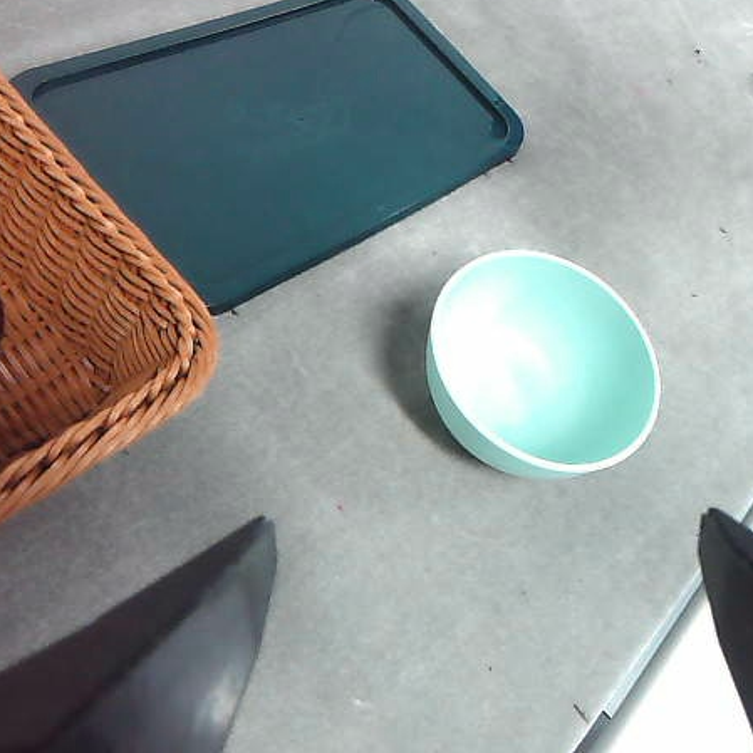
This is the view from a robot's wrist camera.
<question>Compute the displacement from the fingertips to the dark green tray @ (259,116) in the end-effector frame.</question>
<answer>13.3 cm left, 4.4 cm up and 35.1 cm forward.</answer>
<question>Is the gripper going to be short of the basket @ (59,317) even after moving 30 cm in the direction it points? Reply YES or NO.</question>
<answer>NO</answer>
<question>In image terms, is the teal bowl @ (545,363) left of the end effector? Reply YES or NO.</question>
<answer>NO</answer>
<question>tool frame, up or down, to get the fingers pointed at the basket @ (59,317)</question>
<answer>Down.</answer>
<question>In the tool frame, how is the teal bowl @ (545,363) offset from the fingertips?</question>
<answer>3.0 cm right, 8.7 cm down and 29.9 cm forward.</answer>
